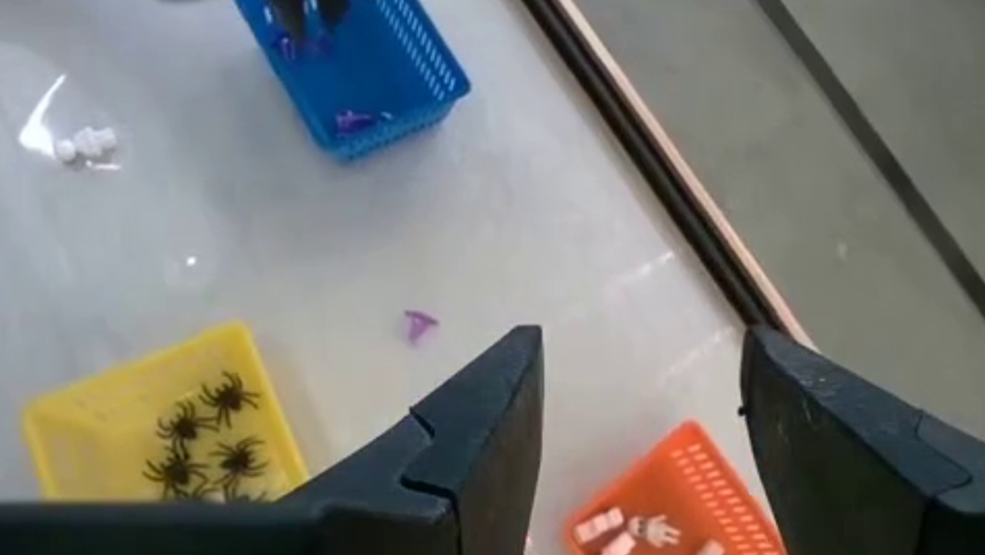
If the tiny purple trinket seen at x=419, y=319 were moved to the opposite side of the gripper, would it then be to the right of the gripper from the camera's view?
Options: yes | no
yes
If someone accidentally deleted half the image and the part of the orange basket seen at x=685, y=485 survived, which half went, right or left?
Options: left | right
left
